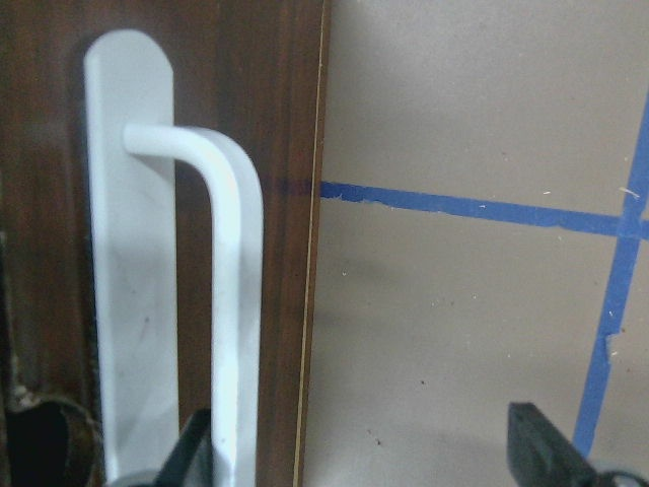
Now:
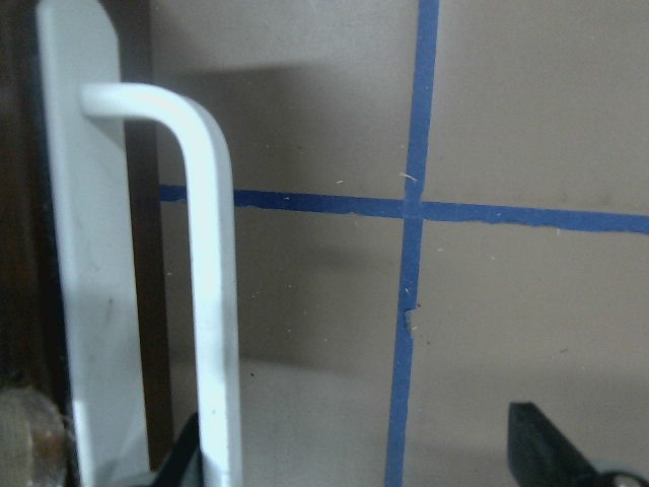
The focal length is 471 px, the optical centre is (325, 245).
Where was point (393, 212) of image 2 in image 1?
[606, 229]
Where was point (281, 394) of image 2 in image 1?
[451, 405]
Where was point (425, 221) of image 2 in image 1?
[642, 242]
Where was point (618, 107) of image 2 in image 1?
out of view
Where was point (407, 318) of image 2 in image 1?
[607, 342]
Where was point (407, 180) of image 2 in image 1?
[627, 195]
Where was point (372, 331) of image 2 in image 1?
[564, 352]
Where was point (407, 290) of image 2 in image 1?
[611, 313]
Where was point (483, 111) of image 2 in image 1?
out of view
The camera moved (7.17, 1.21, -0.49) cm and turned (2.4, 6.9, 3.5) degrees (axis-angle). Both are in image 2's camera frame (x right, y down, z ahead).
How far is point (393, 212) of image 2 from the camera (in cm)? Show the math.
Match in image 1: (606, 229)
Lens distortion: small
With the camera's turn undone = (606, 229) rotated by (-2.4, -6.9, -3.5) degrees = (533, 235)
Shift in x = 533 - 393 = 140 px
Pixels from centre = 533 - 325 = 208 px
Depth = (focal length * move right - pixels from centre * move ahead) / shift = (471 * 7.17 - 208 * (-0.49)) / 140 = (3377.07 - (-101.92)) / 140 = 3478.99 / 140 = 24.8 cm
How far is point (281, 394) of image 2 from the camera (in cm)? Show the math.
Match in image 1: (451, 405)
Lens distortion: small
With the camera's turn undone = (451, 405) rotated by (-2.4, -6.9, -3.5) degrees = (403, 417)
Shift in x = 403 - 281 = 122 px
Pixels from centre = 403 - 325 = 78 px
Depth = (focal length * move right - pixels from centre * move ahead) / shift = (471 * 7.17 - 78 * (-0.49)) / 122 = (3377.07 - (-38.22)) / 122 = 3415.29 / 122 = 28.0 cm
